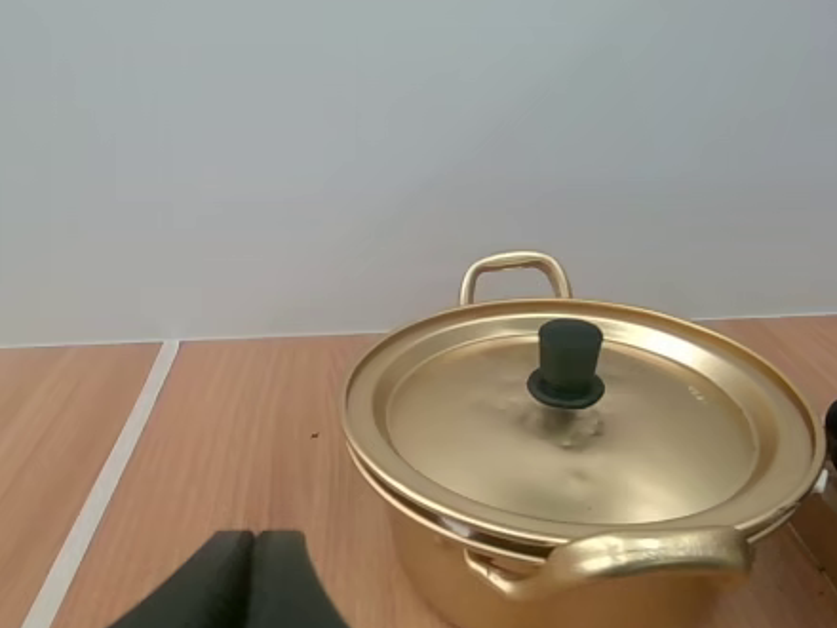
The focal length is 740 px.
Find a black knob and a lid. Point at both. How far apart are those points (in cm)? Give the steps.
Black knob: pixel (565, 383), depth ~ 26.7 cm
Lid: pixel (541, 421), depth ~ 26.3 cm
Offset in the image plane ~ 1.7 cm
Depth offset = 26.7 - 26.3 = 0.4 cm
Straight-line distance = sqrt(offset in the image plane**2 + depth offset**2) = sqrt(1.7**2 + 0.4**2) = 1.7 cm
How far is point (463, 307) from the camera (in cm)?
34.7
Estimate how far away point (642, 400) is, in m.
0.275
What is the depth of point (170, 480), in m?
0.372
